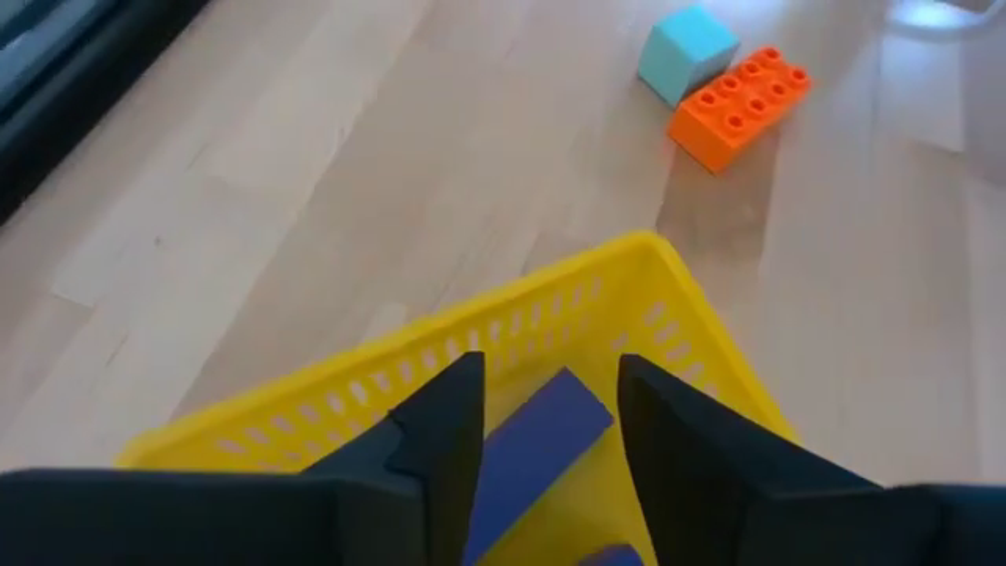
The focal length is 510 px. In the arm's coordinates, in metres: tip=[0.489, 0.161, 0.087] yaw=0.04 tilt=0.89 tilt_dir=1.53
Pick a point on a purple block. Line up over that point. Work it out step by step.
Purple block: pixel (539, 431)
Where the gripper would land: (524, 442)
Error right in the image ≈ 0.005 m
Error up in the image ≈ 0.003 m
Image right, in the arm's axes = (cos(yaw), sin(yaw)) = (cos(0.04), sin(0.04)) = (0.999, 0.040)
Image up, in the arm's axes = (-sin(yaw), cos(yaw)) = (-0.040, 0.999)
Move = error right × image right + error up × image up = 0.005 × (0.999, 0.040) + 0.003 × (-0.040, 0.999) = (0.005, 0.003) m
Goal = tip + move = (0.489, 0.161) + (0.005, 0.003) = (0.494, 0.164) m
Distance to move = √(0.005² + 0.003²) = 0.006 m
Lined up before the move (within 0.02 m)? 0.006 < 0.02, so yes
